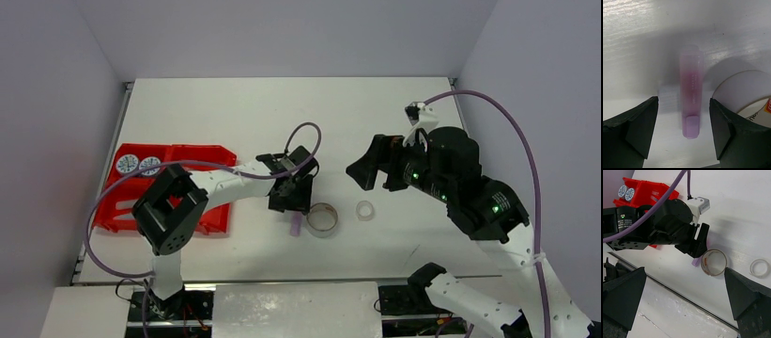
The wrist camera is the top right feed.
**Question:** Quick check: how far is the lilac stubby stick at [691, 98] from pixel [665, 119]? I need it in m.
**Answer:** 0.050m

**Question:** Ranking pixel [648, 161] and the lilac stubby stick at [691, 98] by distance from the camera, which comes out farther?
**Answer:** pixel [648, 161]

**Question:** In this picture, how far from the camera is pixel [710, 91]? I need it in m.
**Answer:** 0.161m

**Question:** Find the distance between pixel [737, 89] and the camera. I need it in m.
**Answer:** 0.135m

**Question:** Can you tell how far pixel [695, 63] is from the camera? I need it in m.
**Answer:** 0.137m

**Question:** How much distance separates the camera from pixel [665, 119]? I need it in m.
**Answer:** 0.176m

